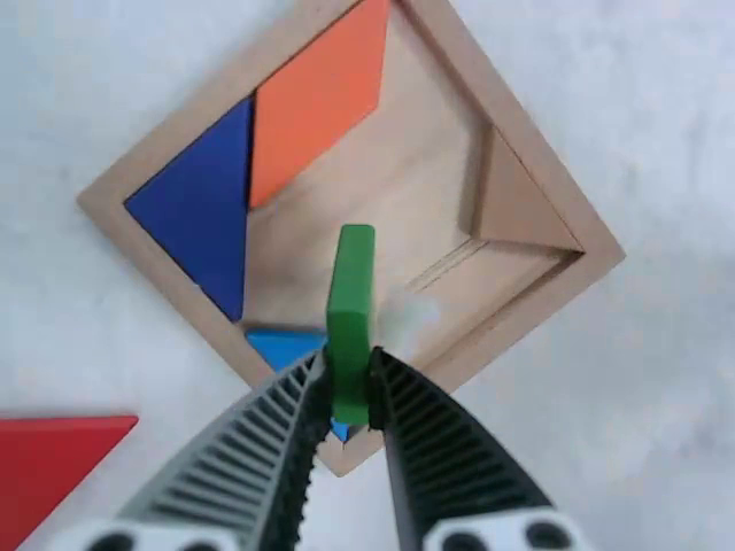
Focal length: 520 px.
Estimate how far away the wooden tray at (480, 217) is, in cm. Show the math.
Real size ~ 12.4 cm
Edges: (199, 332), (510, 92)
Apparent size = sqrt((510 - 199)**2 + (332 - 92)**2) = 393 px
Depth = focal length * real size / apparent size = 520 * 12.4 / 393 = 16.4 cm
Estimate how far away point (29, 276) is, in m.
0.166
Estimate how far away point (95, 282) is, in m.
0.168
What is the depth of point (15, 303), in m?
0.167
